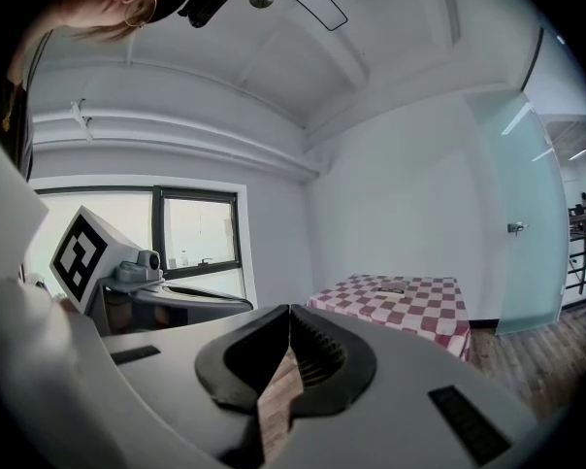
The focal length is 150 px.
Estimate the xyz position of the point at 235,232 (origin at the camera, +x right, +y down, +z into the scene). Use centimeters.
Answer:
(-71.5, -2.2, 173.9)

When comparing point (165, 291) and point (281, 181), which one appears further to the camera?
point (281, 181)

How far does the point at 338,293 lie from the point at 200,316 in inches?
36.46

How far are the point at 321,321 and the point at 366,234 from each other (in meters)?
1.825

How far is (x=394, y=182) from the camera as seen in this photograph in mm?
1398

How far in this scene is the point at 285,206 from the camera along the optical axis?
200.0cm

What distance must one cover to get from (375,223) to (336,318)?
1788 mm

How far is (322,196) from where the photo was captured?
2092 mm

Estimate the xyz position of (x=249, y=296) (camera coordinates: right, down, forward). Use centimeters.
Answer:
(-51.4, 74.8, 164.4)

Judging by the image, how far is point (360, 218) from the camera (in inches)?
67.72

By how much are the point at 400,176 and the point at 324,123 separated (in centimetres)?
151.1

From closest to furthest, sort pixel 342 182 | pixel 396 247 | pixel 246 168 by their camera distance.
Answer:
pixel 396 247
pixel 246 168
pixel 342 182

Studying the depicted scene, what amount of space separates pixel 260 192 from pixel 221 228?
64.7cm

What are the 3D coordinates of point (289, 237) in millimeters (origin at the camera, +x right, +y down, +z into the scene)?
(-46, 40, 2006)

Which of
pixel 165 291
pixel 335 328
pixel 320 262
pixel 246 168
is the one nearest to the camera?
pixel 335 328

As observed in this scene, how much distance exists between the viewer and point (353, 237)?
1.792 meters

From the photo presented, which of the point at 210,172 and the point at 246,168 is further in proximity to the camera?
the point at 246,168

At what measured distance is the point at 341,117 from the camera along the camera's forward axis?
1.806m

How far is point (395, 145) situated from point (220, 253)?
2415 mm

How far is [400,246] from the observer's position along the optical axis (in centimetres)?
140.9

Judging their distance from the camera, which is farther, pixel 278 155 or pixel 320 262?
pixel 320 262

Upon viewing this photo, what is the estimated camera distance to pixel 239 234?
1.728 metres

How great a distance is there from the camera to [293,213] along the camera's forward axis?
210.4 centimetres
